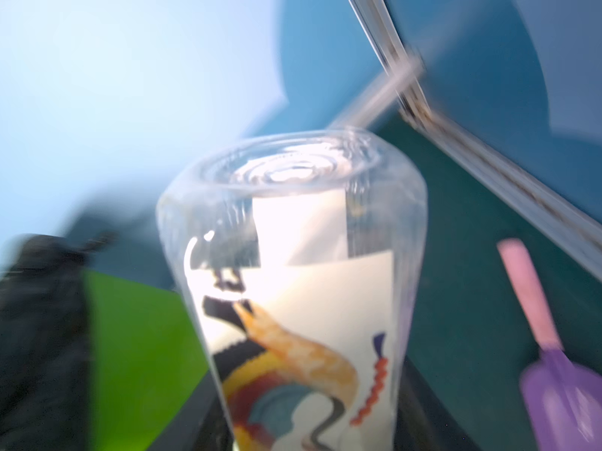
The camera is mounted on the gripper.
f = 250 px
Which one is farther, camera-wise: the point at (x=242, y=129) or the point at (x=240, y=15)?
=> The point at (x=242, y=129).
In terms of distance to the camera, which is greater: the point at (x=582, y=311) or the point at (x=161, y=333)?
=> It's the point at (x=161, y=333).
What distance is the point at (x=527, y=361) from the camera at? Answer in centimetres.
=> I'd estimate 28.2 centimeters.
